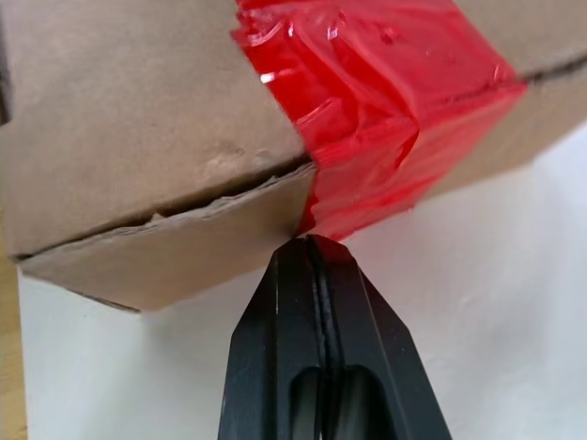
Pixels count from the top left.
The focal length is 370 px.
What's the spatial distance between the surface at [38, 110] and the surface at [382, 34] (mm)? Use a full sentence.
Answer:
In the real scene, the surface at [38, 110] and the surface at [382, 34] are separated by 70 mm, point to point.
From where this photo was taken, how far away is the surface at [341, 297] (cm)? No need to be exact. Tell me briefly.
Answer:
The surface at [341, 297] is at a depth of 7 cm.
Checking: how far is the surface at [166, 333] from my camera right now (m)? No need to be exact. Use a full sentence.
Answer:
The estimated depth of the surface at [166, 333] from the camera is 0.11 m.
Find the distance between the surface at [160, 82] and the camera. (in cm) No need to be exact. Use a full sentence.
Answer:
The distance from the camera to the surface at [160, 82] is 7 cm.
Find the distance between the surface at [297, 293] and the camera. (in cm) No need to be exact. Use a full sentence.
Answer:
Seen from the camera, the surface at [297, 293] lies at a depth of 7 cm.
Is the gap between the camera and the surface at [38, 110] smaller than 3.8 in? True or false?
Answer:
True.
